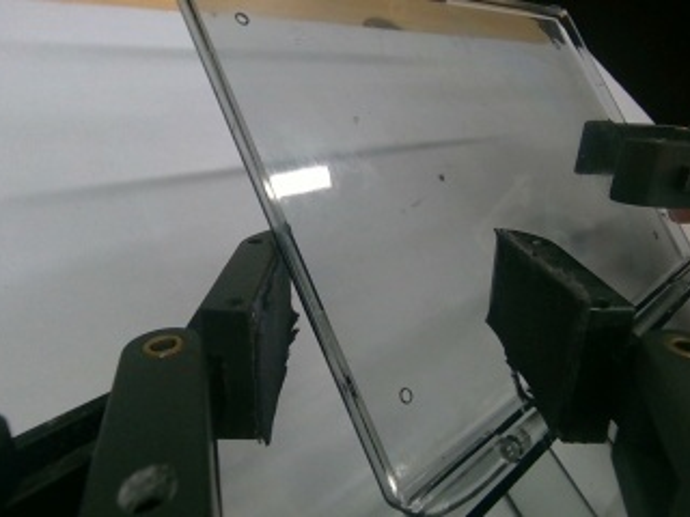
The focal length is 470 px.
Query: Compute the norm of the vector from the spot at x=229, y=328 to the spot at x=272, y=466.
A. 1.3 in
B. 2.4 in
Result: B
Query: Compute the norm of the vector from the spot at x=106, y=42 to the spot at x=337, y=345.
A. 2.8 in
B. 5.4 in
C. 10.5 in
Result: B
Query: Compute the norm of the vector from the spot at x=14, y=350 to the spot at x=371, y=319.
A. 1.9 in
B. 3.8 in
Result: B
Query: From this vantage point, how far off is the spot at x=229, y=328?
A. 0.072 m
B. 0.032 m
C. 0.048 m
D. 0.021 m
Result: A
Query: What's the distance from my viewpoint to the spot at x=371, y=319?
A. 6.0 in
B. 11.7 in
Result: A
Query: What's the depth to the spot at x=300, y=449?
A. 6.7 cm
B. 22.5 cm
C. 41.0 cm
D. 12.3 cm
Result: D
